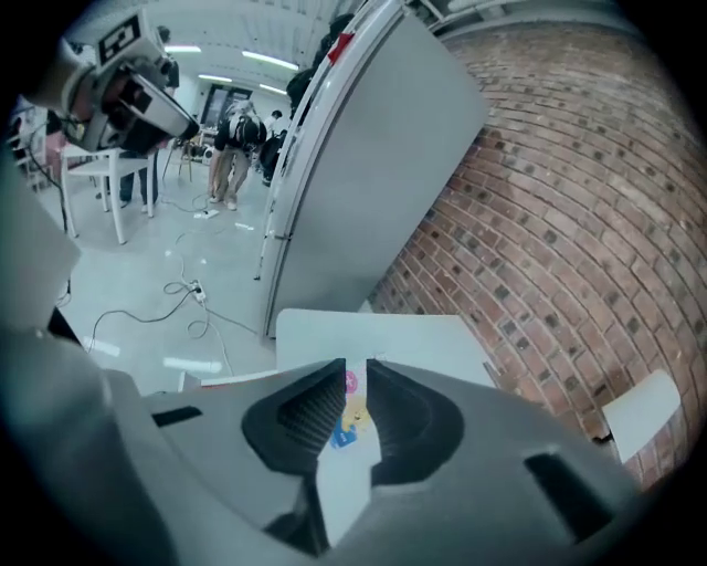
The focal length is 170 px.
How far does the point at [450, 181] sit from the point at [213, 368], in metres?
about 1.453m
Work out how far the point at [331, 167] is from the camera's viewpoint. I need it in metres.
about 0.428m
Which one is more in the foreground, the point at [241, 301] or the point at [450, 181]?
the point at [450, 181]
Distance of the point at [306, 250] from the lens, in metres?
about 0.592m
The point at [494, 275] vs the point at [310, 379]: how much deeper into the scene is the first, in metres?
about 0.388m
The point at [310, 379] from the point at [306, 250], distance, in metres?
about 0.559m
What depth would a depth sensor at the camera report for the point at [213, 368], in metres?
about 0.624m
